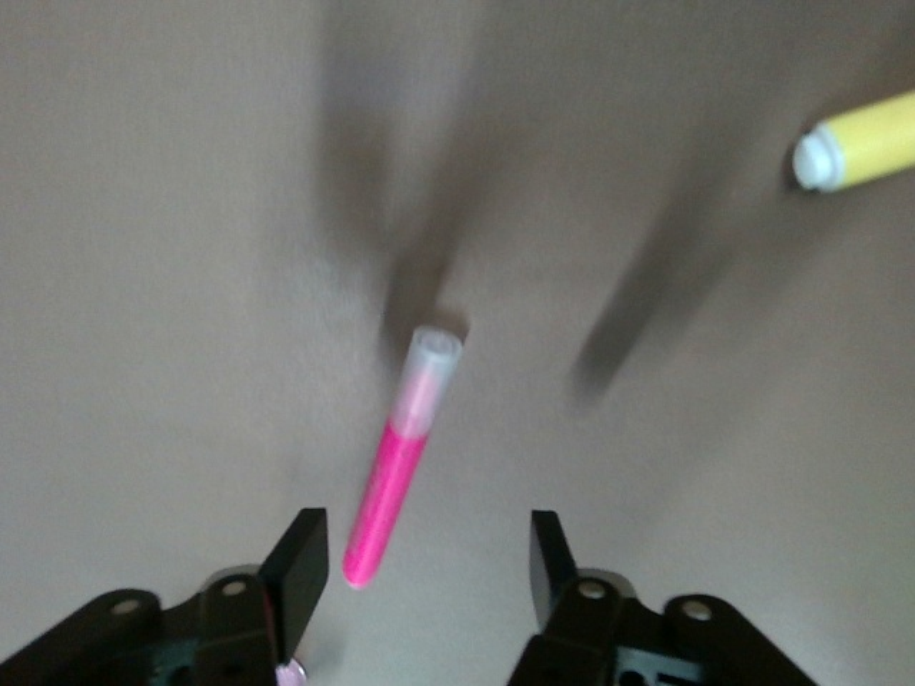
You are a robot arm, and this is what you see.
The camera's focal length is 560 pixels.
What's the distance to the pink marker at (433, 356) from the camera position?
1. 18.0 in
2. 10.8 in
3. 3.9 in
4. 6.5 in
4
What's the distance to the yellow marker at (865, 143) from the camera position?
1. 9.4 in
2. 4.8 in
2
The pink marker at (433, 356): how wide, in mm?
14 mm.
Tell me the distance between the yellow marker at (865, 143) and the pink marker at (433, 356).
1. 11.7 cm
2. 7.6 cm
1
